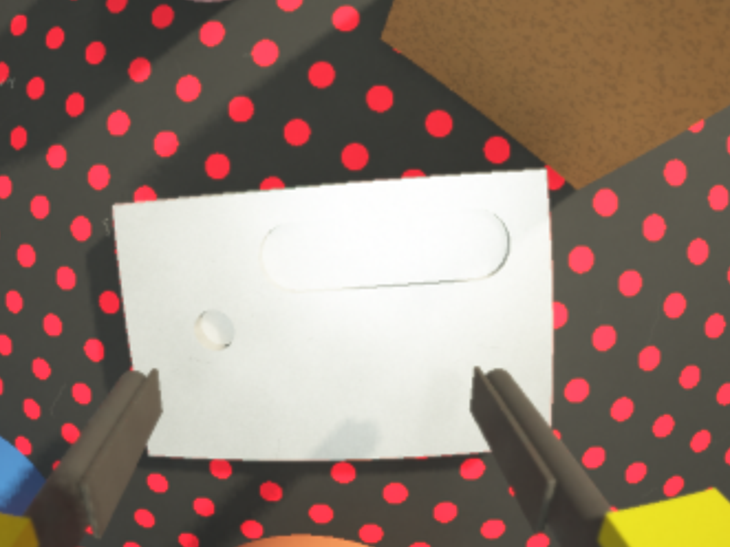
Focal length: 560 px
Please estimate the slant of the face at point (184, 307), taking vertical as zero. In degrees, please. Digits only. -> 89
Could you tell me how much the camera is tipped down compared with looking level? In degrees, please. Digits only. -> 80
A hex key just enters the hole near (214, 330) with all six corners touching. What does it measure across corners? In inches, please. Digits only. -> 0.4
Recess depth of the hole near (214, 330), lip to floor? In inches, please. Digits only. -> 0.2
